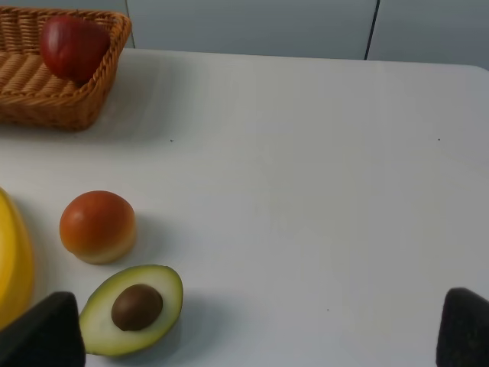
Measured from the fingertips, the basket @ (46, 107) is 431 millimetres away.
